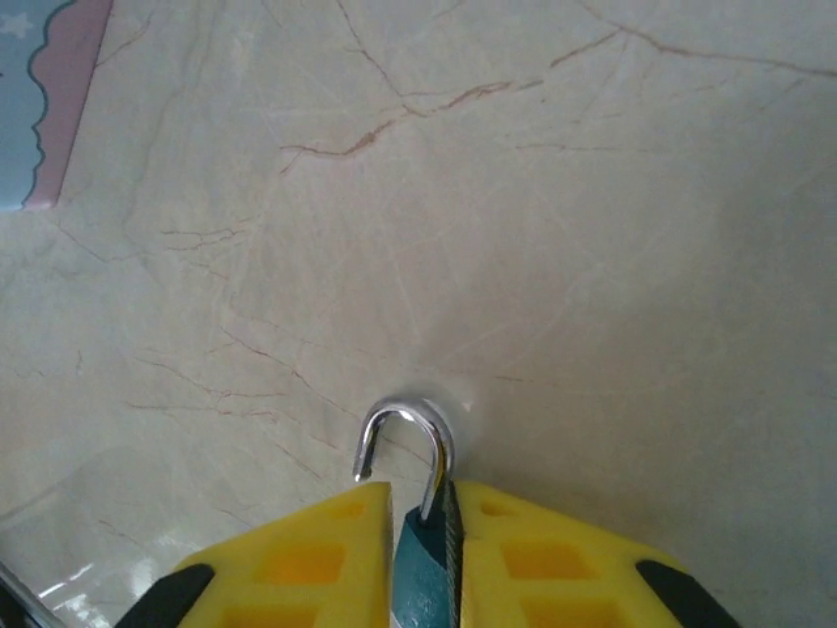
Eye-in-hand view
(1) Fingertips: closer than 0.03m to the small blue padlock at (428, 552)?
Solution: yes
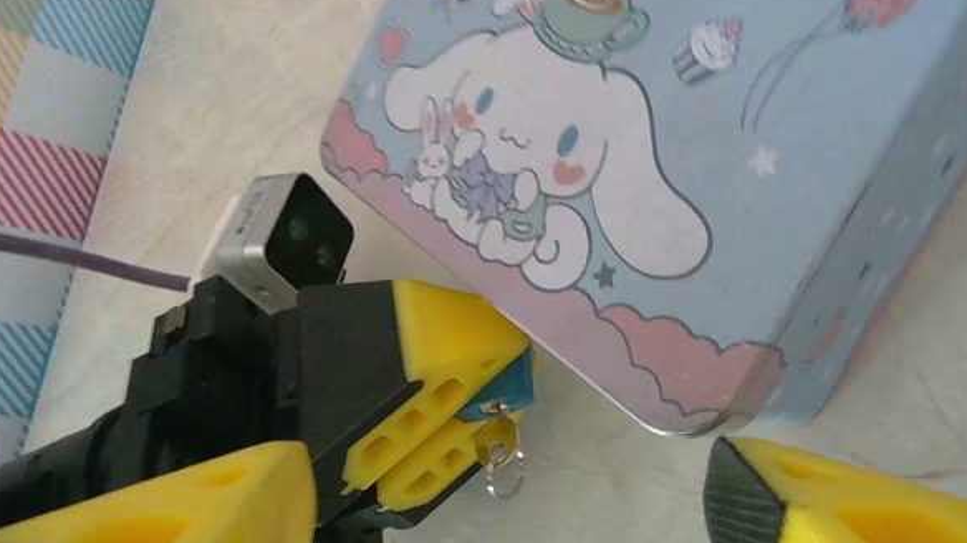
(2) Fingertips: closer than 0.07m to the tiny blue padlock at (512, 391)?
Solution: no
